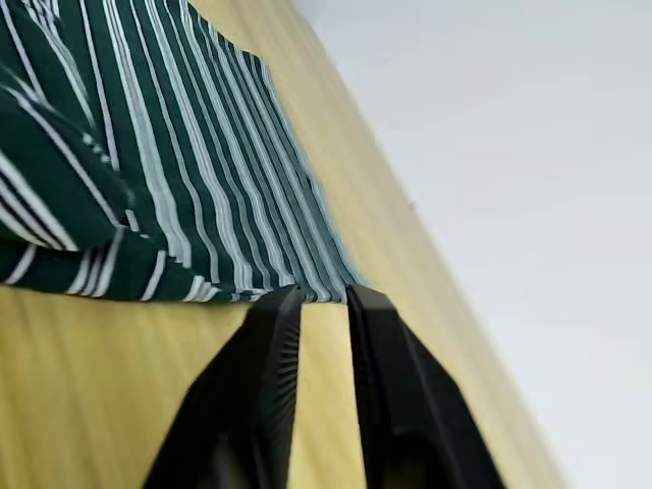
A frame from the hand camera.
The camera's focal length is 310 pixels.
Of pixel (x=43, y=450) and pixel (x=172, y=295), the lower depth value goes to pixel (x=43, y=450).
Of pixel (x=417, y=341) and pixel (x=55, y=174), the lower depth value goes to pixel (x=417, y=341).
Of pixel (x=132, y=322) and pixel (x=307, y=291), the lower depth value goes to pixel (x=132, y=322).
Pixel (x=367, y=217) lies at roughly 0.423 meters from the camera.
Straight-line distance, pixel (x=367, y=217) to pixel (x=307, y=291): 0.224 meters.
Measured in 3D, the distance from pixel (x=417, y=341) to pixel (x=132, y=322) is 0.115 meters.
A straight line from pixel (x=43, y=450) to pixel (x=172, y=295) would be 0.068 meters long.
